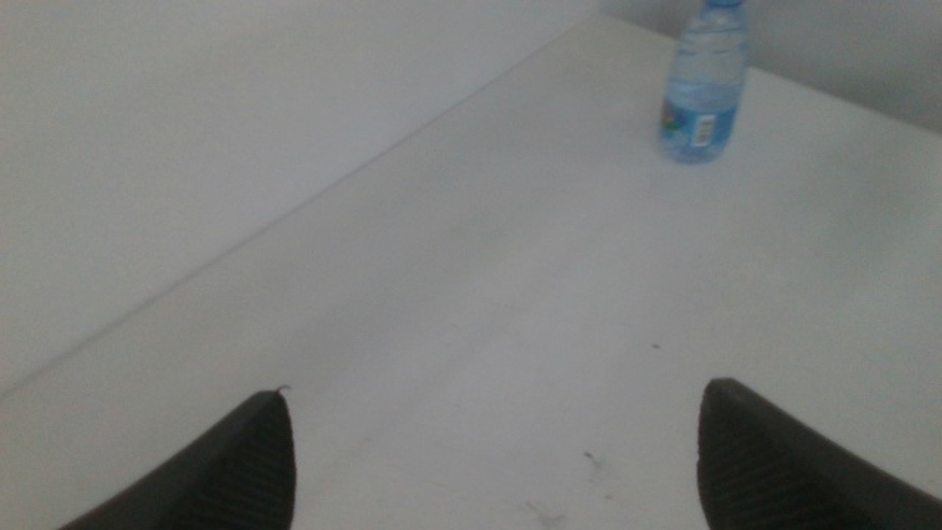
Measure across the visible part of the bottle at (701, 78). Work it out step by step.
True span: about 6.2 cm
Edges: (668, 72), (743, 87)
Span in pixels = sqrt((743 - 668)^2 + (87 - 72)^2) = 76 px
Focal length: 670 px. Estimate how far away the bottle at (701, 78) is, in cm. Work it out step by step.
Distance from the camera = focal length * true span / span in pixels = 670 * 6.2 / 76 = 54.7 cm
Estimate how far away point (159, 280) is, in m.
0.57
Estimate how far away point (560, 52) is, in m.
0.80
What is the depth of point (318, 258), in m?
0.62
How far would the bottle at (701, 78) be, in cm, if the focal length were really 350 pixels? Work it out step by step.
Distance from the camera = focal length * true span / span in pixels = 350 * 6.2 / 76 = 28.6 cm
